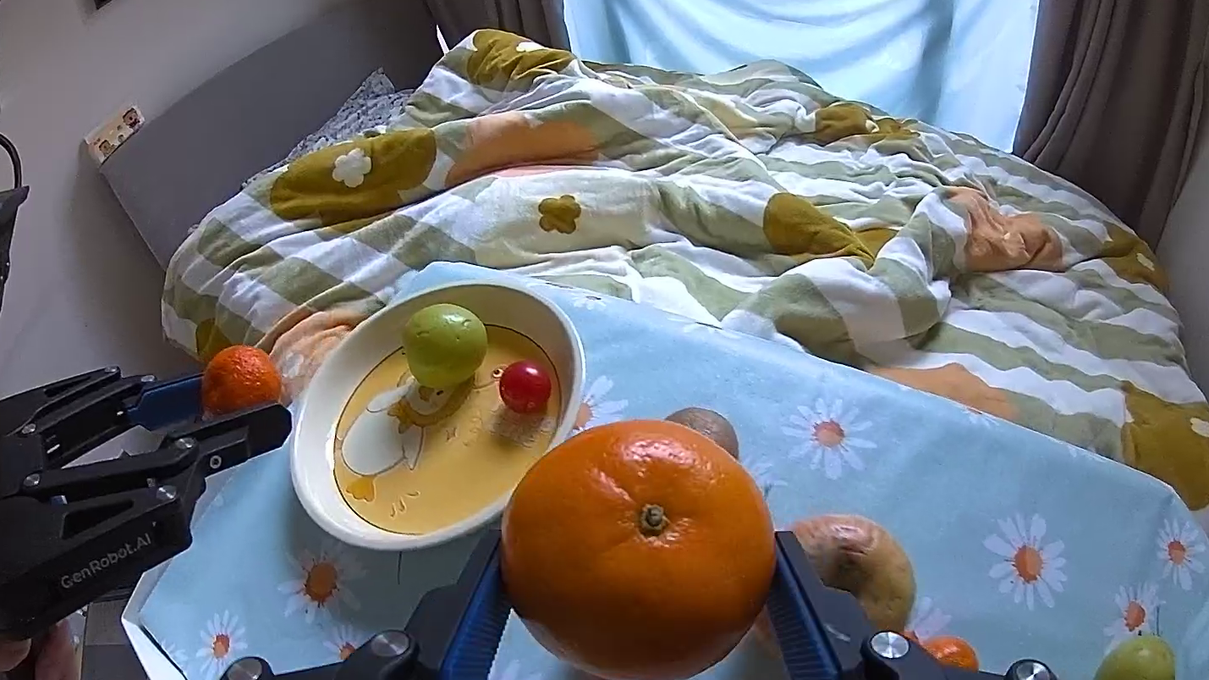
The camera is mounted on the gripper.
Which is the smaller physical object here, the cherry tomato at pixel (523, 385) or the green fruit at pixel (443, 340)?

The cherry tomato.

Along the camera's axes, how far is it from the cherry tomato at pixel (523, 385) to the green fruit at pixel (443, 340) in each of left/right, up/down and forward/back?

Left 5.0 centimeters, up 2.8 centimeters, back 0.1 centimeters.

